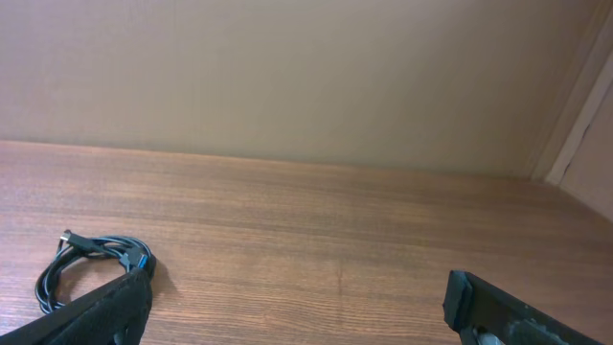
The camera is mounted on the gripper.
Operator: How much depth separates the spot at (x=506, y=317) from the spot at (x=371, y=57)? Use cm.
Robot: roughly 48.9 centimeters
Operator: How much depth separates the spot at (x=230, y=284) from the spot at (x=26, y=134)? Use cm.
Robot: roughly 29.0 centimeters
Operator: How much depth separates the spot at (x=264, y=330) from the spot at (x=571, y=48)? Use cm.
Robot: roughly 26.6 centimeters
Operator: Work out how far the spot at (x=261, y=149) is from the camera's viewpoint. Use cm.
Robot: roughly 63.8 centimeters
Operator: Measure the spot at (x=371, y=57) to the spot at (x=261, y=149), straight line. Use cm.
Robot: roughly 27.6 centimeters
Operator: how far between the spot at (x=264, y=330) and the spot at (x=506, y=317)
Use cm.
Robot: roughly 25.7 centimeters
